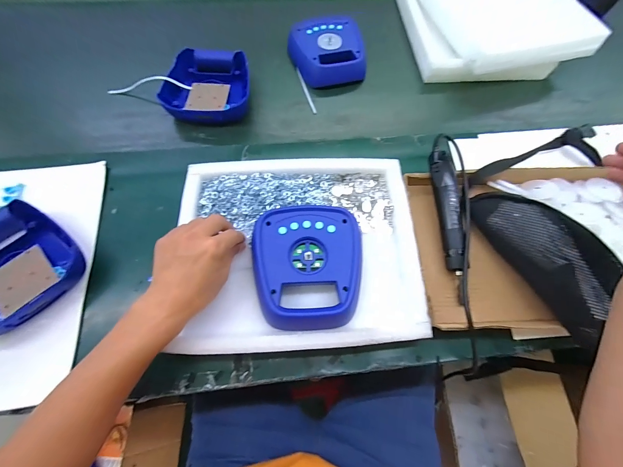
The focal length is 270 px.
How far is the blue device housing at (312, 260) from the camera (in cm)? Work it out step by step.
Opposite edges: (306, 205), (306, 330)
Actual size ~ 17.7 cm
Size in the image = 330 - 205 = 125 px
Distance = focal length * actual size / size in the image = 270 * 17.7 / 125 = 38.2 cm
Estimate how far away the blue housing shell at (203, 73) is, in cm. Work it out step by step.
Opposite edges: (156, 95), (249, 95)
Actual size ~ 19.4 cm
Size in the image = 249 - 156 = 93 px
Distance = focal length * actual size / size in the image = 270 * 19.4 / 93 = 56.3 cm
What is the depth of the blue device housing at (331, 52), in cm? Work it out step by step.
Opposite edges: (288, 52), (365, 52)
Actual size ~ 17.4 cm
Size in the image = 365 - 288 = 77 px
Distance = focal length * actual size / size in the image = 270 * 17.4 / 77 = 61.0 cm
